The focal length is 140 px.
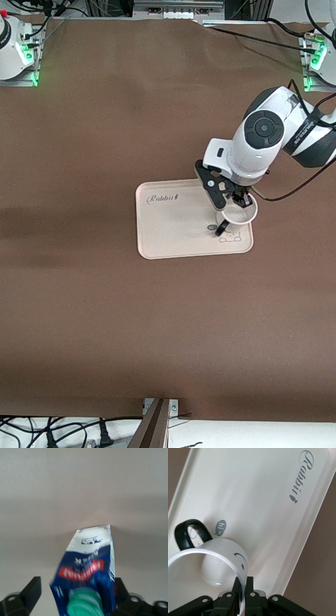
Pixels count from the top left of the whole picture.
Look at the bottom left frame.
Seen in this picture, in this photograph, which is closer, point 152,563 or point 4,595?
point 152,563

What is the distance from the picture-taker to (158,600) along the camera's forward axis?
353 millimetres

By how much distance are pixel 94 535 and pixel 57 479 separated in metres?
0.13

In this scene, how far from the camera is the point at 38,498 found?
28.7 cm

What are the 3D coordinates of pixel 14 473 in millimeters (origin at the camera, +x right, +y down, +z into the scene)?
(-139, -118, 274)

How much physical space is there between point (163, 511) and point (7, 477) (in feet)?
1.06

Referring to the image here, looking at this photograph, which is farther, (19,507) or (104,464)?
(19,507)

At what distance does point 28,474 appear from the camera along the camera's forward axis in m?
0.27

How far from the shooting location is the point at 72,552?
21.5 cm

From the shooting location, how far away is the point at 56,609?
0.40m

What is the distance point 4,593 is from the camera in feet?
1.31

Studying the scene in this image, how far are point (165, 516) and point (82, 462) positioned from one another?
0.638 ft

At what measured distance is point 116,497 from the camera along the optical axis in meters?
0.27

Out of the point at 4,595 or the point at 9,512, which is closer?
the point at 9,512

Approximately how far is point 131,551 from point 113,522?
0.265 feet

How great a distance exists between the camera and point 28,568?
358 mm

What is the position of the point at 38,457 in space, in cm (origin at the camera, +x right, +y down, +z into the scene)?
(-8.7, -14.2, 25.8)
